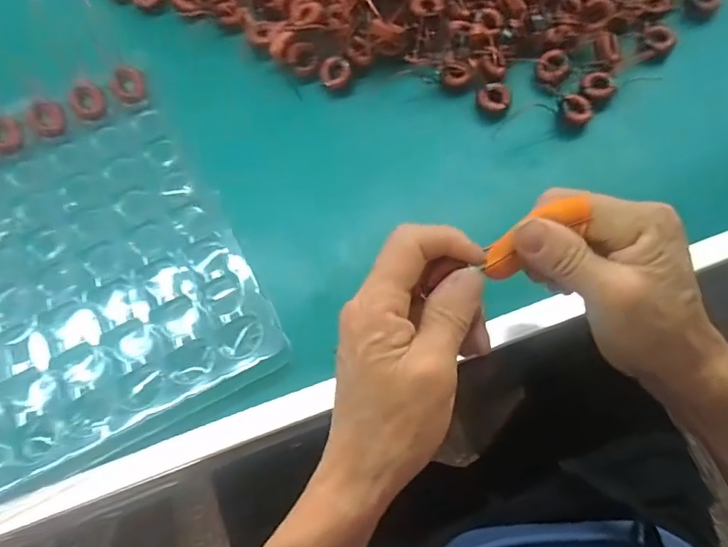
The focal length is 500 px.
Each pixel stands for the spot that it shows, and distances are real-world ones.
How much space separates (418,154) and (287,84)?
4.81 inches

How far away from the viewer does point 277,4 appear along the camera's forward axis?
43.2 cm

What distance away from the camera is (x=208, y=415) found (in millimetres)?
337

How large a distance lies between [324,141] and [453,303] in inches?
9.02

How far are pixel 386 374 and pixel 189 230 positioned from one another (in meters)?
0.221

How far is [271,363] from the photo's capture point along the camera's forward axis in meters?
0.339

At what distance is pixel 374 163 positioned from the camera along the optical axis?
41.2cm

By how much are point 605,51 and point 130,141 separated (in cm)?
38.4

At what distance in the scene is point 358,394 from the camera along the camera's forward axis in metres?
0.221

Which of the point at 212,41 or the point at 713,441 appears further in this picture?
the point at 212,41

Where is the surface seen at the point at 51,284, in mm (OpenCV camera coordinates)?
(-224, 8, 365)

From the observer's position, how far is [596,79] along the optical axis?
0.395 m

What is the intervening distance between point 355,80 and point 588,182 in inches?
7.94

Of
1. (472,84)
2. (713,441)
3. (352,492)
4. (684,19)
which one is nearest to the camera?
(352,492)

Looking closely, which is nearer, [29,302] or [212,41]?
[29,302]

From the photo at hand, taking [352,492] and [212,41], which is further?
[212,41]

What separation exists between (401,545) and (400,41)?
1.512 ft

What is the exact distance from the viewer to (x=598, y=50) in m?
0.402

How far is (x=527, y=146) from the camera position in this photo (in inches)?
15.40

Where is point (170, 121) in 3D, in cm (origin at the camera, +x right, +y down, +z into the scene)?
(-15.4, -12.1, 40.6)

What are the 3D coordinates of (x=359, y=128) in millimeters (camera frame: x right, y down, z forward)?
(-3, -119, 415)

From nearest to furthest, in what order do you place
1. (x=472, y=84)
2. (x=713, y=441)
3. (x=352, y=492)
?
(x=352, y=492), (x=713, y=441), (x=472, y=84)

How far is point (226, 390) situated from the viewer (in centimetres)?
33.2
